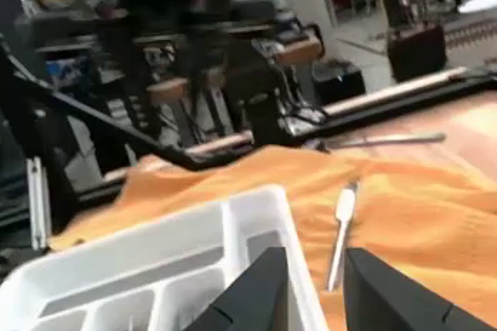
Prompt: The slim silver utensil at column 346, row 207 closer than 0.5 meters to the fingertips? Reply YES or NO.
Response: YES.

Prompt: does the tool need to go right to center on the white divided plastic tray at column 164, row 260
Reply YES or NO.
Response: NO.

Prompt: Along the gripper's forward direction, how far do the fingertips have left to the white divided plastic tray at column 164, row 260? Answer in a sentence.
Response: The white divided plastic tray at column 164, row 260 lies ahead of the gripper tips, along the gripper axis, by 14.0 inches.

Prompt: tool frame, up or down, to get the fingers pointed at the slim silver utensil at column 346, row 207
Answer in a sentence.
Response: In the end effector's frame, pointing straight at the slim silver utensil at column 346, row 207 requires the gripper to move down.

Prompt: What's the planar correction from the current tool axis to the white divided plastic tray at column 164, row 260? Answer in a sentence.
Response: To center the white divided plastic tray at column 164, row 260 on the tool axis, the gripper moves 5.1 inches left and 7.6 inches down.

